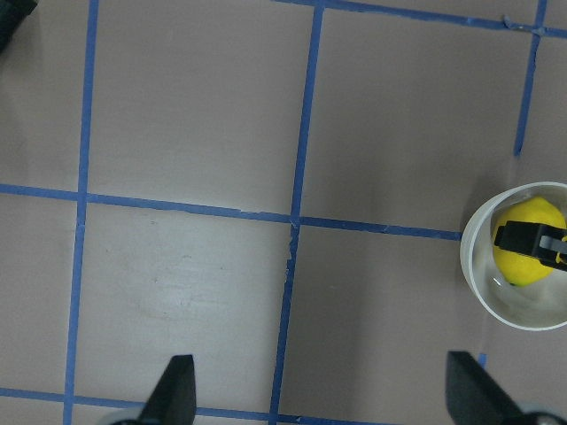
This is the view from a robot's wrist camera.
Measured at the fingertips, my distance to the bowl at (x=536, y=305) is 39 centimeters.
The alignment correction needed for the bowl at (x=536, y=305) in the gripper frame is 26 centimeters right and 8 centimeters down.
